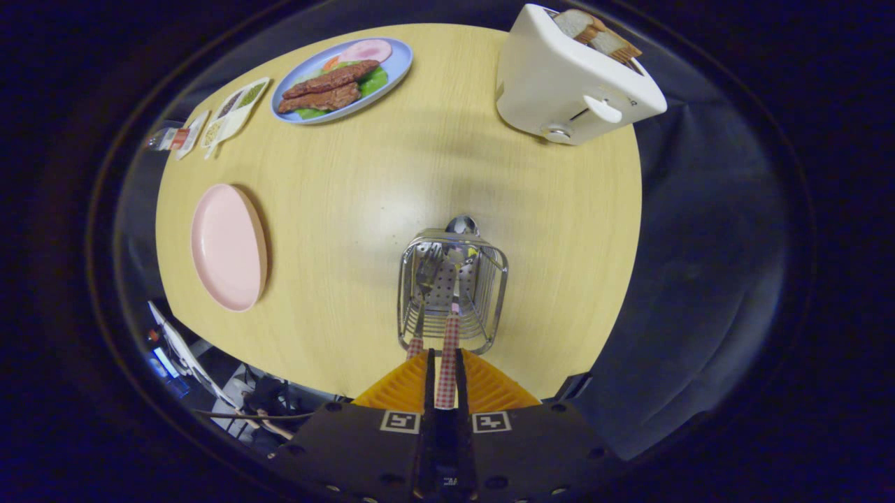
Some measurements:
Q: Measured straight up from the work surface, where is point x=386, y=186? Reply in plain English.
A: Its height is 0.0 cm.
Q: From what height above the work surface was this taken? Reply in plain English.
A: The camera is at 25.0 cm.
